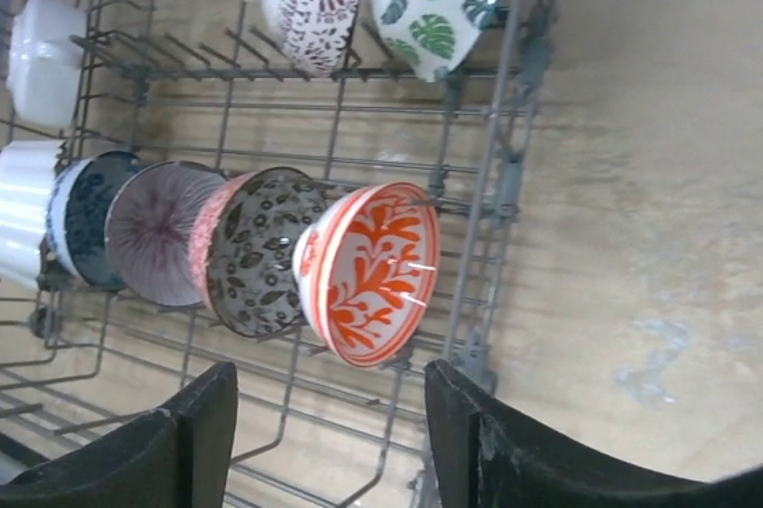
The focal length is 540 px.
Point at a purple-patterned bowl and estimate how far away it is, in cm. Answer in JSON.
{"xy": [304, 11], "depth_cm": 30.6}
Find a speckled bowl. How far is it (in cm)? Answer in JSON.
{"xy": [259, 249], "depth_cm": 35.4}
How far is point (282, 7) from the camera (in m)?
0.312
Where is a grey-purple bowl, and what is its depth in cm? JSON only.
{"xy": [159, 229], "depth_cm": 44.7}
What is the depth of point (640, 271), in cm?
34.9
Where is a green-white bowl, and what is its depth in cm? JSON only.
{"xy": [434, 11], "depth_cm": 27.6}
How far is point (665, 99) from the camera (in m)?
0.344
